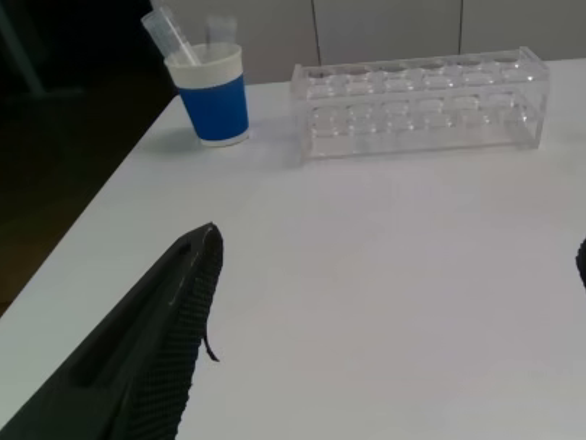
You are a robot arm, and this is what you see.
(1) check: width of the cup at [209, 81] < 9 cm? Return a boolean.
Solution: True
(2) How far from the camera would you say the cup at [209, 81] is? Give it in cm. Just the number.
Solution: 46.2
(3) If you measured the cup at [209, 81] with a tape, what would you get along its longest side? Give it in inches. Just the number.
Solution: 4.2
